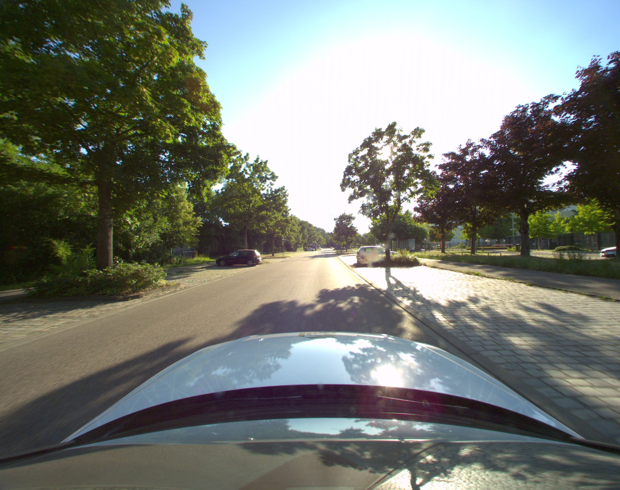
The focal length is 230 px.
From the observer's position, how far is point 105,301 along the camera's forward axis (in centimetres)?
738

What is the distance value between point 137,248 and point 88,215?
181 inches

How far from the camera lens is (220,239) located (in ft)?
135

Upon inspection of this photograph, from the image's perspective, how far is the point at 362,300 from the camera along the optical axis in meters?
6.69

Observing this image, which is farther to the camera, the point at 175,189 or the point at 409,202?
the point at 409,202

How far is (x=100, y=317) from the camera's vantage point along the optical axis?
583cm

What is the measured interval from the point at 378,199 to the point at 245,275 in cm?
1029

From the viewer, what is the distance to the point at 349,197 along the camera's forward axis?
1930 cm

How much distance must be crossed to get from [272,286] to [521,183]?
21680 millimetres

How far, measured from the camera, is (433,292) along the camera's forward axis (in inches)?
291

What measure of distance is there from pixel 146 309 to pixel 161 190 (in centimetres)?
477

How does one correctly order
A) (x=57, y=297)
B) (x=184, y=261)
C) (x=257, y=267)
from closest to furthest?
(x=57, y=297), (x=257, y=267), (x=184, y=261)

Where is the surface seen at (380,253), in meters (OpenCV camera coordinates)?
(5.91, 0.91, 20.66)

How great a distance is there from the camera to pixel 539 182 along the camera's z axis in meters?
17.0

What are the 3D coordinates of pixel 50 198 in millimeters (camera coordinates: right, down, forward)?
(-13176, -2199, 11578)

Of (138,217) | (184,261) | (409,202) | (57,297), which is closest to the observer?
(57,297)

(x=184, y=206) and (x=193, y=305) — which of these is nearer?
(x=193, y=305)

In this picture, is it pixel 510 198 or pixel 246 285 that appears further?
pixel 510 198

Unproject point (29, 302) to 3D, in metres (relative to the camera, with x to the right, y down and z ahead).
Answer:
(-9.17, 1.88, 7.47)

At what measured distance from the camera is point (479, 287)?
25.1 ft

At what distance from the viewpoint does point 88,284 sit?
316 inches

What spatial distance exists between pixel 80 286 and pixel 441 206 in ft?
94.0

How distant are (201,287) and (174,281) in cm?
339
